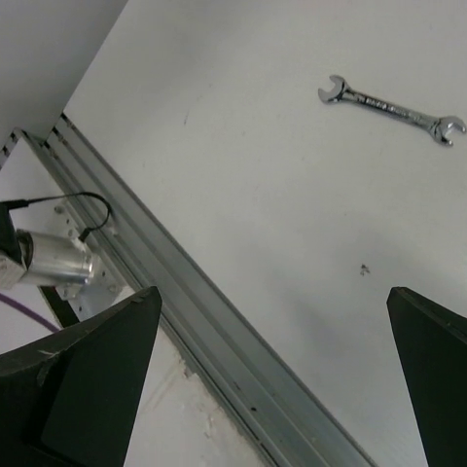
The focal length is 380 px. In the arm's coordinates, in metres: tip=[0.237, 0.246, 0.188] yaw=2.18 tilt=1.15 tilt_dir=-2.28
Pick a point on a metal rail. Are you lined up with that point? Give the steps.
Metal rail: pixel (186, 311)
Spot straight below the gripper: (392, 313)
Error right in the image: about -0.232 m
Error up in the image: about 0.008 m
Image right, in the arm's axes = (cos(yaw), sin(yaw)) = (cos(2.18), sin(2.18)) = (-0.572, 0.820)
Image up, in the arm's axes = (-sin(yaw), cos(yaw)) = (-0.820, -0.572)
Move = error right * image right + error up * image up = -0.232 * (-0.572, 0.820) + 0.008 * (-0.820, -0.572) = (0.126, -0.195) m
Goal = tip + move = (0.237, 0.246) + (0.126, -0.195) = (0.363, 0.051) m
Distance to move = sqrt(0.126^2 + (-0.195)^2) = 0.232 m
Lined up (within 0.02 m)? 0.232 >= 0.02, so no
